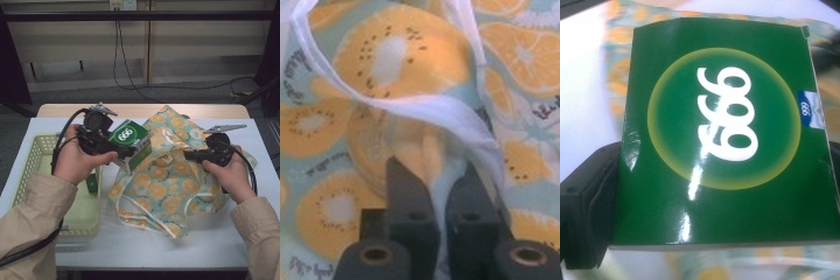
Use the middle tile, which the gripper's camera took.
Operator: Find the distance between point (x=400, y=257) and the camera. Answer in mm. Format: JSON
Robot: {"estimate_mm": 71}
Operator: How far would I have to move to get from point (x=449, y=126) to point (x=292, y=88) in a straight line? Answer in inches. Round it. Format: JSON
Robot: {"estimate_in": 4}
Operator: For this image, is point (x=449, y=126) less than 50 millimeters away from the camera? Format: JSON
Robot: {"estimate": false}
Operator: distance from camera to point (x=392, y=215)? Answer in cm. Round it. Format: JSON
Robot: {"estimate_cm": 8}
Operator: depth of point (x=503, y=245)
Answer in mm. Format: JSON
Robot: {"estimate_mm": 76}
